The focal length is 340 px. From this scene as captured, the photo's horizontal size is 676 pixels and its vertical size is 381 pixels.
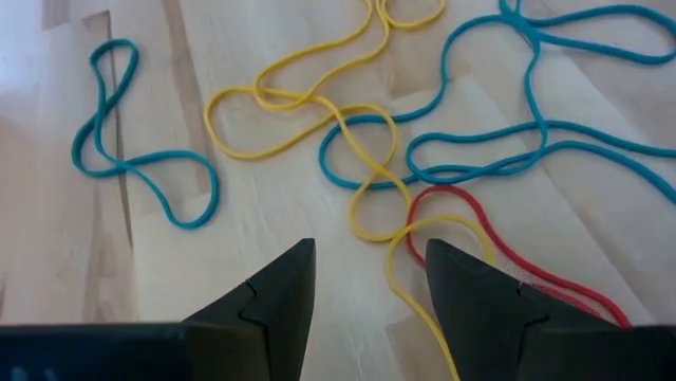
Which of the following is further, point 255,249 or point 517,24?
point 517,24

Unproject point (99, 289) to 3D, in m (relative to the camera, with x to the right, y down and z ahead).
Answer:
(-0.099, 0.039, 0.139)

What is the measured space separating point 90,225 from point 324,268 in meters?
0.11

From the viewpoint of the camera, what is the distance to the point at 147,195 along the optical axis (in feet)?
0.51

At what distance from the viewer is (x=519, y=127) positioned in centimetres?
15.0

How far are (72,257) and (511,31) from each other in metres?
0.23

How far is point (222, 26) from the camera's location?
0.20m

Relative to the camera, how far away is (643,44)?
16.5 centimetres

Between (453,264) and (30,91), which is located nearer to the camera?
(453,264)

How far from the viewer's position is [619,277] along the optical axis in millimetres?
122

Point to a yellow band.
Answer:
(390, 260)

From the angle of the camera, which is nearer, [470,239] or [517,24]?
[470,239]

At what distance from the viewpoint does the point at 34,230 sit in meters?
0.15

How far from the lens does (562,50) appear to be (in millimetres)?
168

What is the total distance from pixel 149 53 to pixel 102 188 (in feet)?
0.28

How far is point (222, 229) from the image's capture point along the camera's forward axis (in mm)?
145

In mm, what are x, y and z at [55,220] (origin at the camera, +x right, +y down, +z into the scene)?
(-130, 12, 154)

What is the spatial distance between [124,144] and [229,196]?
0.07 metres
